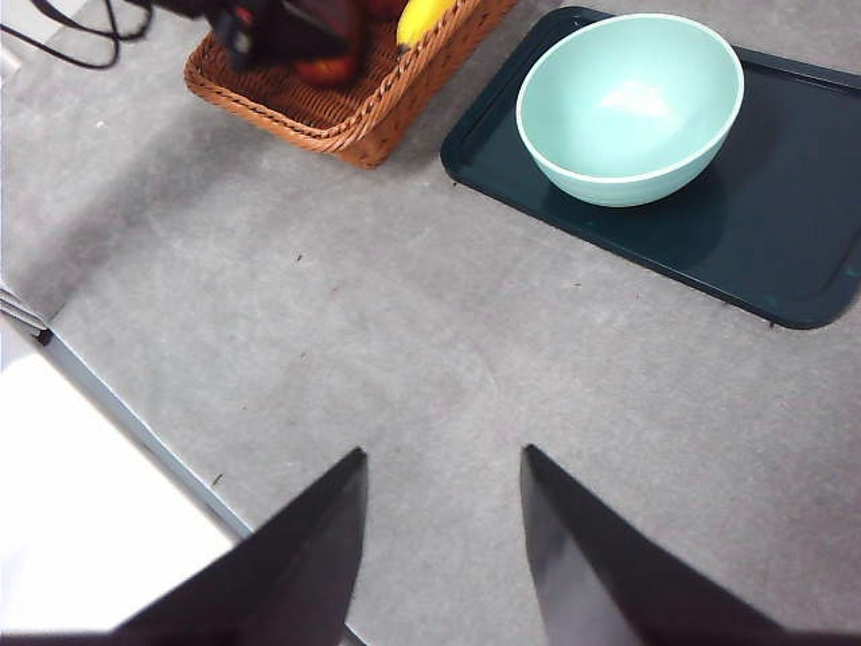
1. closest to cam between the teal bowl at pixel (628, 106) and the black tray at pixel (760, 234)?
Looking at the teal bowl at pixel (628, 106) and the black tray at pixel (760, 234), what sits nearer the lens is the black tray.
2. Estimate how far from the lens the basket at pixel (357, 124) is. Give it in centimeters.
The basket at pixel (357, 124) has a depth from the camera of 38 cm.
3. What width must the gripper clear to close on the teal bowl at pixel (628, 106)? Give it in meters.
A grasp on the teal bowl at pixel (628, 106) requires a jaw opening of about 0.12 m.
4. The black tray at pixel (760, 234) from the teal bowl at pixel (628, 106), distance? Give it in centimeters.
Going straight from the black tray at pixel (760, 234) to the teal bowl at pixel (628, 106) covers 12 cm.
